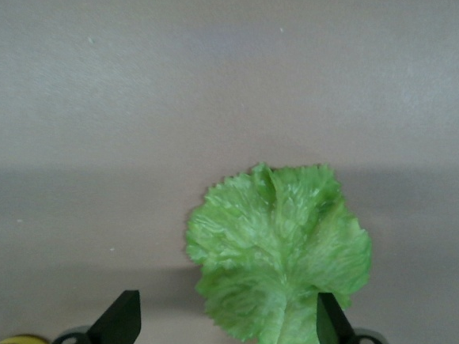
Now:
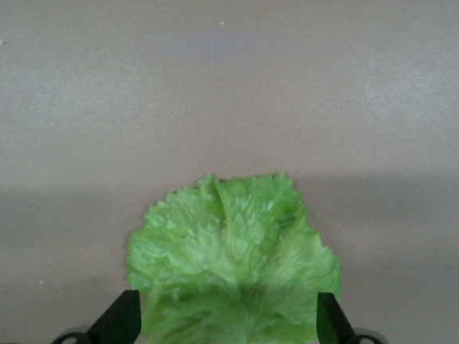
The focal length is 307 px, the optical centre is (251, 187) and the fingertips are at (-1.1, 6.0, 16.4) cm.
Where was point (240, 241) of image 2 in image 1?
[289, 221]
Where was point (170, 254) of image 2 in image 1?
[227, 230]
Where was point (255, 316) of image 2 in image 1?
[294, 287]
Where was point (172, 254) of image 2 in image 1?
[228, 230]
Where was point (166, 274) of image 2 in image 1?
[221, 247]
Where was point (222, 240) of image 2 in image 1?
[271, 220]
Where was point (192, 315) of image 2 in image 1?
[243, 282]
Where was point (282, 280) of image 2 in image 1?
[321, 256]
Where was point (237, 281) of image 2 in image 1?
[281, 256]
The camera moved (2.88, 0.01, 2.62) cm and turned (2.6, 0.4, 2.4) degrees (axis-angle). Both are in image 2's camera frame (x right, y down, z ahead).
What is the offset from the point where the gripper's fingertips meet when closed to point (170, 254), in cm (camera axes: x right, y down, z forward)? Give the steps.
Same point in image 1: (227, 230)
Lens distortion: small
Without the rotation = (227, 230) rotated by (-2.6, -0.4, -2.4) degrees = (227, 245)
Shift in x = 227 − 170 = 57 px
Pixels from centre = 227 − 251 = -24 px
Depth = (focal length × move right − pixels from centre × move ahead) / shift = (307 × 2.88 − (-24) × 2.62) / 57 = (884.16 − (-62.88)) / 57 = 947.04 / 57 = 16.6 cm
Right of the camera = (x − centre x) × depth / focal length = (170 − 251) × 16.6 / 307 = -4.4 cm
Down from the camera = (y − centre y) × depth / focal length = (254 − 187) × 16.6 / 307 = 3.6 cm
Offset = (right, down, depth) − fingertips = (-4.4, 3.6, 16.6) − (-1.1, 6.0, 16.4) = (-3.3, -2.4, 0.2) cm
Between the fingers? no
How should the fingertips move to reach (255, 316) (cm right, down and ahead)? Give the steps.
Same point in image 1: (294, 287)
Lens distortion: small
Without the rotation = (294, 287) rotated by (-2.6, -0.4, -2.4) degrees = (297, 301)
Shift in x = 297 − 255 = 42 px
Pixels from centre = 297 − 251 = 46 px
Depth = (focal length × move right − pixels from centre × move ahead) / shift = (307 × 2.88 − 46 × 2.62) / 42 = (884.16 − 120.52) / 42 = 763.64 / 42 = 18.2 cm
Right of the camera = (x − centre x) × depth / focal length = (255 − 251) × 18.2 / 307 = 0.2 cm
Down from the camera = (y − centre y) × depth / focal length = (316 − 187) × 18.2 / 307 = 7.6 cm
Offset = (right, down, depth) − fingertips = (0.2, 7.6, 18.2) − (-1.1, 6.0, 16.4) = (1.3, 1.6, 1.8) cm
Between the fingers? no
